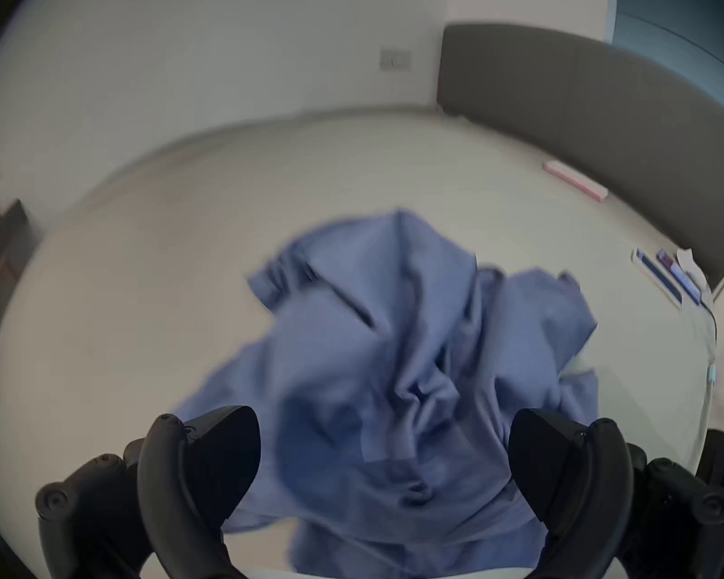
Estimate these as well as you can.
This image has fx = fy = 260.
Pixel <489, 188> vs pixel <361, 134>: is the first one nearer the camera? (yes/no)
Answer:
yes
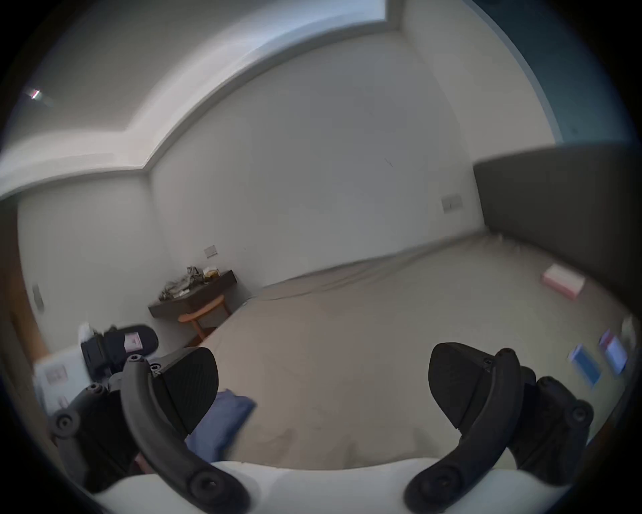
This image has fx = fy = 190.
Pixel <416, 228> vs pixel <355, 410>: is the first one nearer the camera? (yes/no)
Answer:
no
